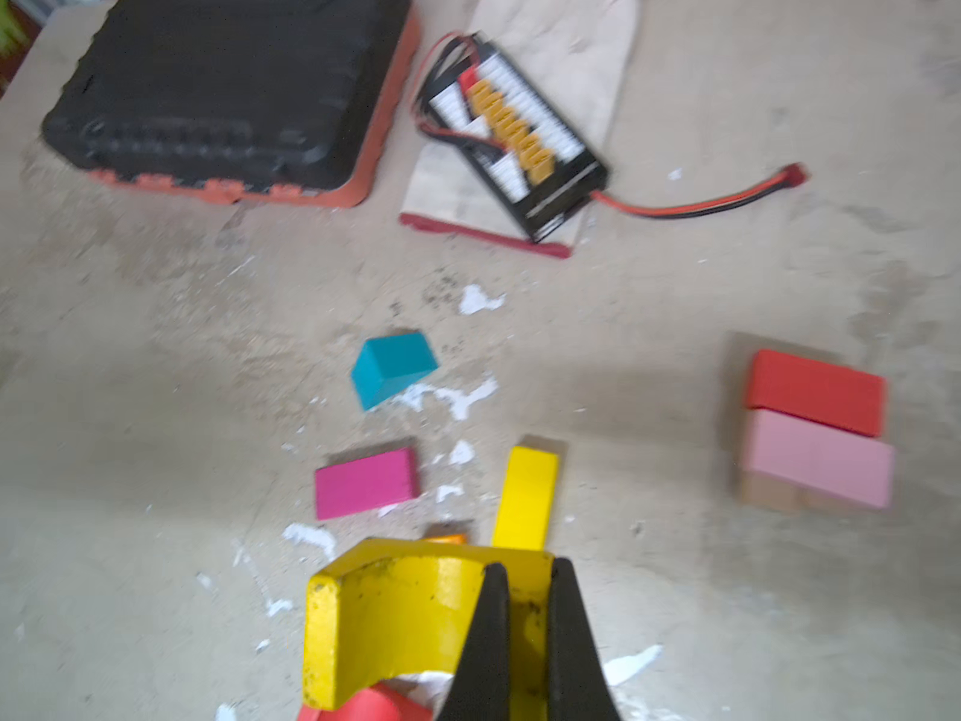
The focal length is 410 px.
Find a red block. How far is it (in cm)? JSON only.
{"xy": [831, 395], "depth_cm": 20.6}
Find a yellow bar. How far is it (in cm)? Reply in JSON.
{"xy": [529, 478], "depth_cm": 23.2}
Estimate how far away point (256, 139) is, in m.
0.279
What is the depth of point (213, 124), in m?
0.289
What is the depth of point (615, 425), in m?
0.247
